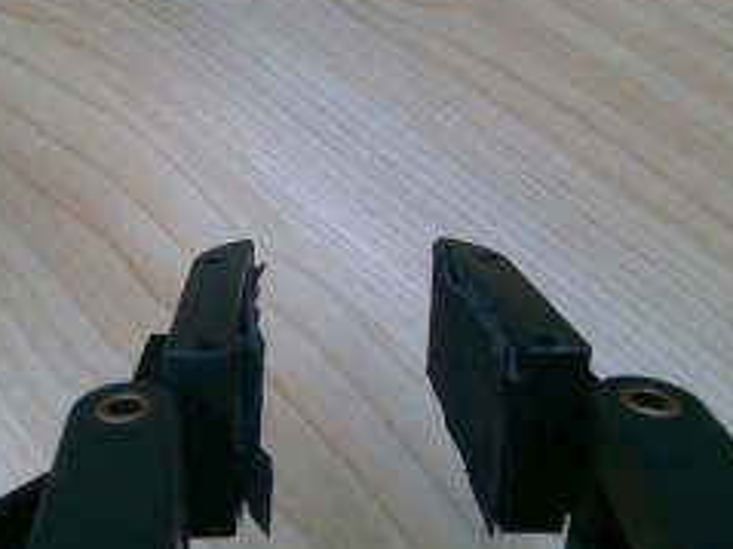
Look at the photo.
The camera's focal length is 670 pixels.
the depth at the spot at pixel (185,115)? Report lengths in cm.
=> Approximately 19.1 cm.
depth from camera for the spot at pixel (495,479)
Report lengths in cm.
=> Approximately 8.0 cm.
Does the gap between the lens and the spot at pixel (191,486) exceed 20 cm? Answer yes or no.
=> No.
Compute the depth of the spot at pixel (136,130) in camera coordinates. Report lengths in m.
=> Approximately 0.188 m.
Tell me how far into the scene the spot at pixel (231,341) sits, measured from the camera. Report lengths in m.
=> Approximately 0.073 m.
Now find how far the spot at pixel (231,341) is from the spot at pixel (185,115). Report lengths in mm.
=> Approximately 135 mm.
